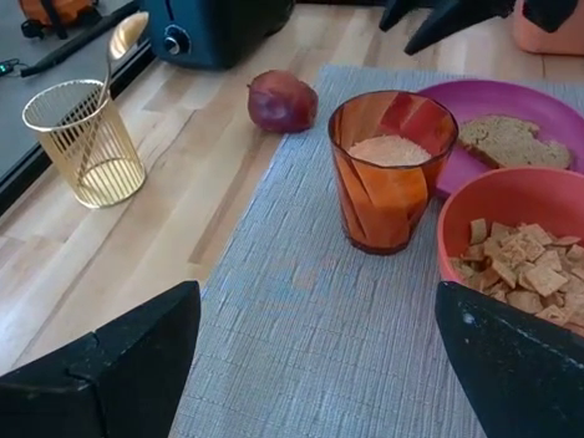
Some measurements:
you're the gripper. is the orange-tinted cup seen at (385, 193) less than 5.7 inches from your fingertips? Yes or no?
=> No
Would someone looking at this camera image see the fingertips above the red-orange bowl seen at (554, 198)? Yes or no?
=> No
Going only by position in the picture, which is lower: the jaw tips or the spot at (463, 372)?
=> The spot at (463, 372)
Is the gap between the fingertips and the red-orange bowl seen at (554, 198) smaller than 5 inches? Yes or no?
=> No
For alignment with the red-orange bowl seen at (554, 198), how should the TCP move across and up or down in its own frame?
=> Right: 7.7 inches / down: 1.1 inches
